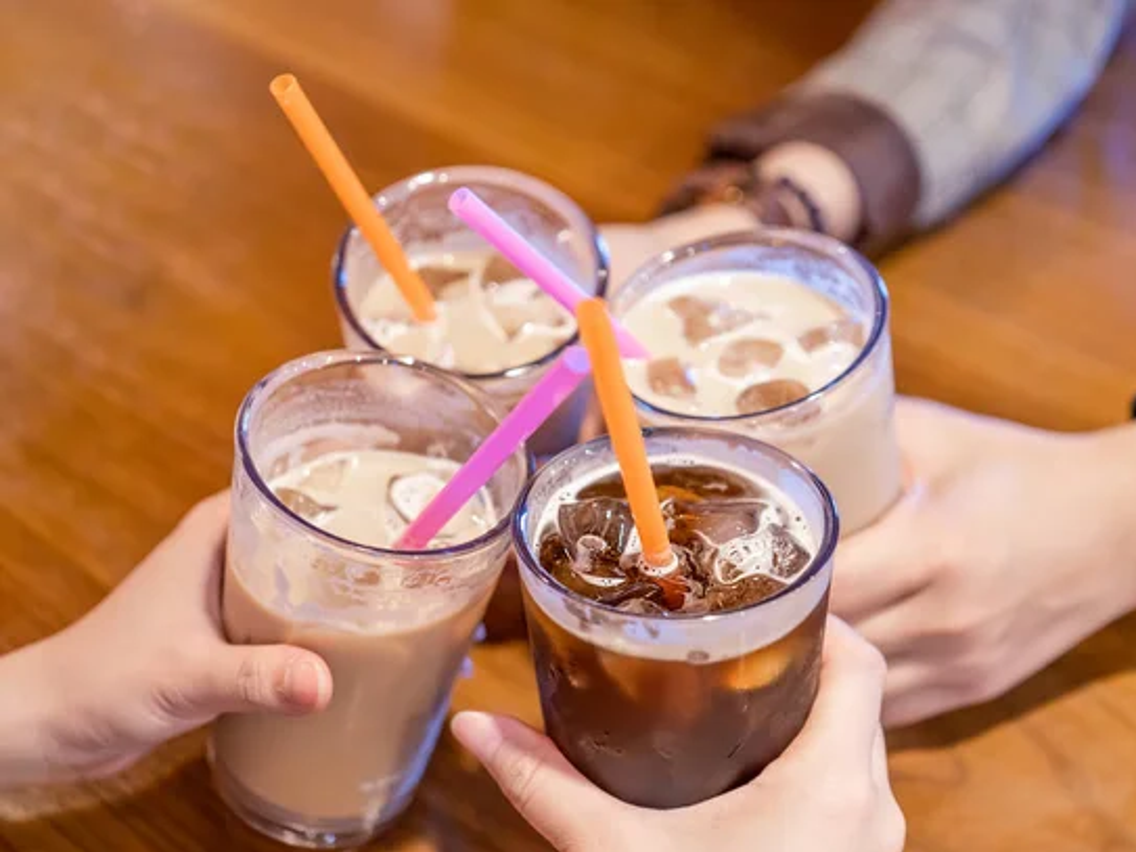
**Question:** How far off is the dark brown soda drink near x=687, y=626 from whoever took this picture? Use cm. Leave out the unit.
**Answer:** 55.1

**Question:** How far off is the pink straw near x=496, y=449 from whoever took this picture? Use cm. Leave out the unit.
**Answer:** 59.0

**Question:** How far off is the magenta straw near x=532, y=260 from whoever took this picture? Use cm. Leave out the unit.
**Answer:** 60.2

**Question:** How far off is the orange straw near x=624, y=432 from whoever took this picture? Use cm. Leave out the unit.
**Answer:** 55.7

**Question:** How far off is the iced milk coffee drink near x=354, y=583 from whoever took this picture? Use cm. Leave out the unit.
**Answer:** 59.9

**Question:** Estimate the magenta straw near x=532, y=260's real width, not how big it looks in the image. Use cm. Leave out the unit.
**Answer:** 0.7

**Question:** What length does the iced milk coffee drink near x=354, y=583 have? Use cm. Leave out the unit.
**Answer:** 13.8

